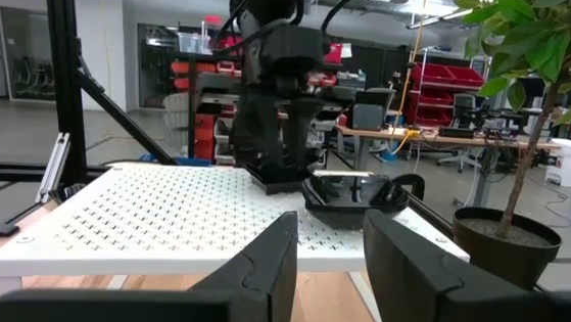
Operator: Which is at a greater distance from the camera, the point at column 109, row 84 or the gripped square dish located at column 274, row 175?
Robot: point at column 109, row 84
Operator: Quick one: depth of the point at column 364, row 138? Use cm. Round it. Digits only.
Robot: 225
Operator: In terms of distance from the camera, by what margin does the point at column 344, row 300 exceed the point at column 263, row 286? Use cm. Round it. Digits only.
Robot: 34
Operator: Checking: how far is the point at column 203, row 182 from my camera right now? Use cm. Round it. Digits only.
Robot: 36
